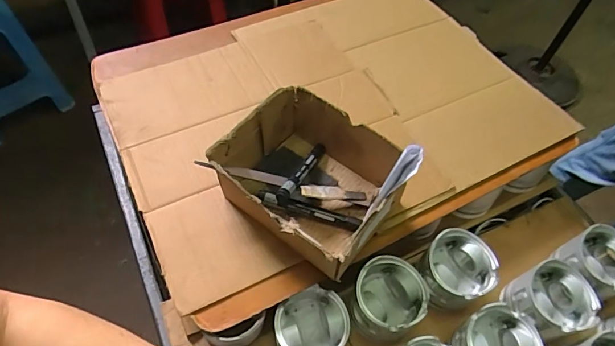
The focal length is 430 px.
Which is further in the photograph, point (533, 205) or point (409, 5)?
point (409, 5)

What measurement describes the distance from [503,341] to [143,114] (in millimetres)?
607

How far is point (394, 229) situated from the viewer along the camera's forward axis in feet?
1.89

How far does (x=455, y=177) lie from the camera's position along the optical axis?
0.62 m

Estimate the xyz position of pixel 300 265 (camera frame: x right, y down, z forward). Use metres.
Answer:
(-0.009, 0.117, 0.539)

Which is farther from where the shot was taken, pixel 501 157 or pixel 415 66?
pixel 415 66

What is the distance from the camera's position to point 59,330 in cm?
31.1

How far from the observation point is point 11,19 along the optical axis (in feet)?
4.30

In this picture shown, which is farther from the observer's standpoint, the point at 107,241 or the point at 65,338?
the point at 107,241

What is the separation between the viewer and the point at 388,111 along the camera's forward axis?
0.69 m

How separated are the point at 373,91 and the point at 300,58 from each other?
144 millimetres

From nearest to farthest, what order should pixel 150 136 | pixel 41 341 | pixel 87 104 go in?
pixel 41 341 < pixel 150 136 < pixel 87 104

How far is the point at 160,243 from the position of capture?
0.55m

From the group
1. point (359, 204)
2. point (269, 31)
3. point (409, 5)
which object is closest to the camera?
point (359, 204)

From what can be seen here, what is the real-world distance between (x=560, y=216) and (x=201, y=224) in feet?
1.97

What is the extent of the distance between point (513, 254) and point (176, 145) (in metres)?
0.56

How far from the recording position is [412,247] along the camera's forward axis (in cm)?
66.5

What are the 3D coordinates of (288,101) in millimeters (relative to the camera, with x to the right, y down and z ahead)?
(-26, -100, 595)

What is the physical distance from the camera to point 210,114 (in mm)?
675

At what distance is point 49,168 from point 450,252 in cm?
158.3

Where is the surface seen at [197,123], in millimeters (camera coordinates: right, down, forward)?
(-171, -78, 665)

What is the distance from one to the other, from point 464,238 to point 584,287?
0.545 ft

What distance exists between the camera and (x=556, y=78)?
1.95 metres
